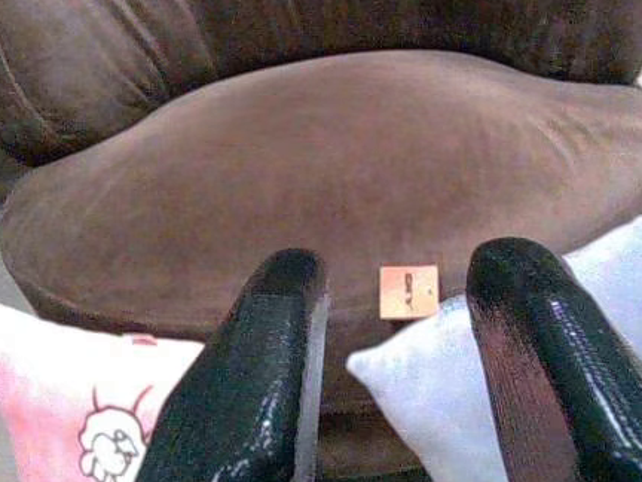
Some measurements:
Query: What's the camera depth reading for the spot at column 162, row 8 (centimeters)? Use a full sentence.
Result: Looking through the camera, the spot at column 162, row 8 is about 82.6 cm away.
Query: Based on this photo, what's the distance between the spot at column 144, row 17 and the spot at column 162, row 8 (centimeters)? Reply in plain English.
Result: Straight-line distance, the spot at column 144, row 17 to the spot at column 162, row 8: 2.9 cm.
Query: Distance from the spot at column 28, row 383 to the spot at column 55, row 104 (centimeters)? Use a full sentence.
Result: The straight-line distance between the spot at column 55, row 104 and the spot at column 28, row 383 is 36.7 cm.
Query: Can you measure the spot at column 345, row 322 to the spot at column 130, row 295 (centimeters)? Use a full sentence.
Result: The distance of the spot at column 345, row 322 from the spot at column 130, row 295 is about 19.3 cm.
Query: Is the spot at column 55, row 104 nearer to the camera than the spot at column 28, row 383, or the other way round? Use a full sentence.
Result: Of the spot at column 28, row 383 and the spot at column 55, row 104, the one in front from the camera's view is the spot at column 28, row 383.
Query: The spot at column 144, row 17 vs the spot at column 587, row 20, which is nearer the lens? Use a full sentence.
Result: The nearer to the camera, of the spot at column 144, row 17 and the spot at column 587, row 20, is the spot at column 587, row 20.
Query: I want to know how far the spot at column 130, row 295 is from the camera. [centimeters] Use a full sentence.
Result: As far as I can tell, the spot at column 130, row 295 is 54.6 cm from the camera.
